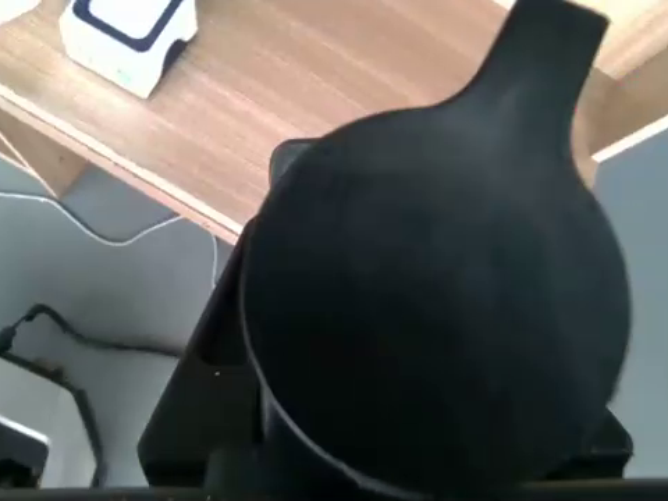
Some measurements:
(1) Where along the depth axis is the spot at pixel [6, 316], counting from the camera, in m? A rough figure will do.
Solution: 0.99 m.
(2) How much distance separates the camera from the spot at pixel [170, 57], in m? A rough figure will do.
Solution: The camera is 0.48 m from the spot at pixel [170, 57].
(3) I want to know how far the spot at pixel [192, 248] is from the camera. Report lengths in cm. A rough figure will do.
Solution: It's 111 cm away.
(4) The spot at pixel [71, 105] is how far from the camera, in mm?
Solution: 462 mm or so.
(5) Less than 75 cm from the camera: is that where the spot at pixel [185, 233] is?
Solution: no
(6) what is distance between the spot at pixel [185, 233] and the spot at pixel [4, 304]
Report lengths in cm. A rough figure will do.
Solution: Roughly 44 cm.
